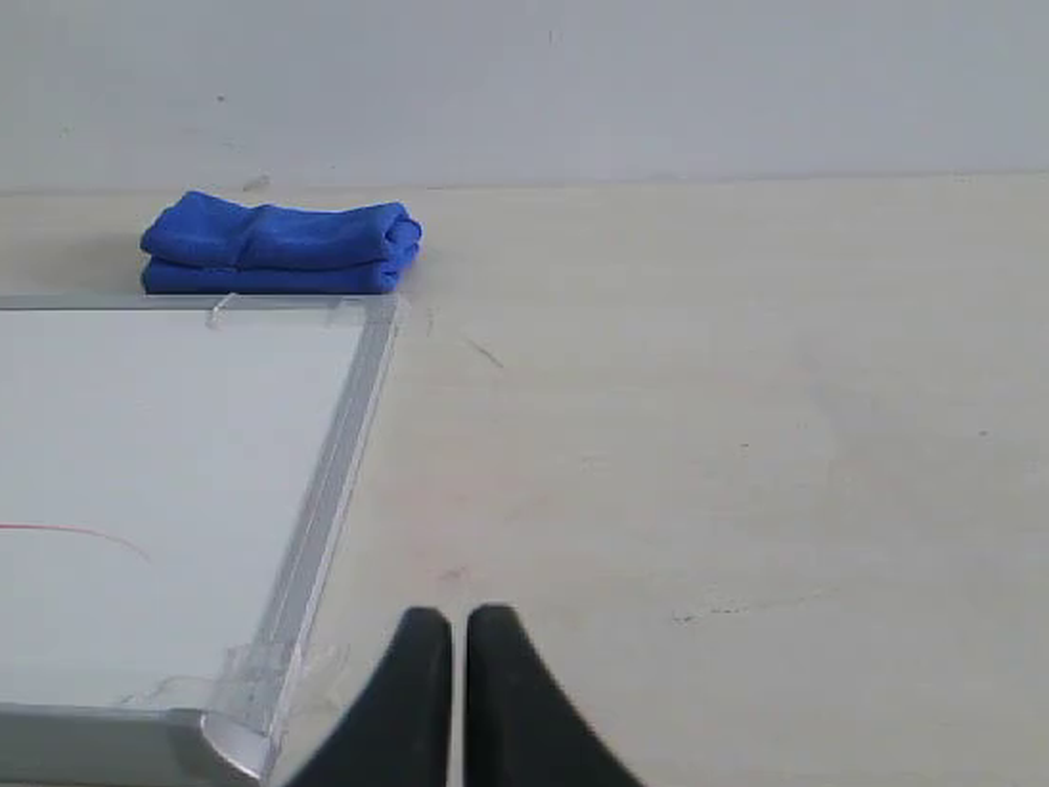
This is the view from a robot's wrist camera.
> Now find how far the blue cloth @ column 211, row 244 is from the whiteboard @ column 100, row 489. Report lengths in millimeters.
Roughly 181 mm.
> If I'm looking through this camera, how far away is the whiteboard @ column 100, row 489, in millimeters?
Roughly 422 mm.
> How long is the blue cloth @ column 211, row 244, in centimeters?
Roughly 15.8 cm.
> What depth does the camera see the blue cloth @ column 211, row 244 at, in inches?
Roughly 21.5 in.
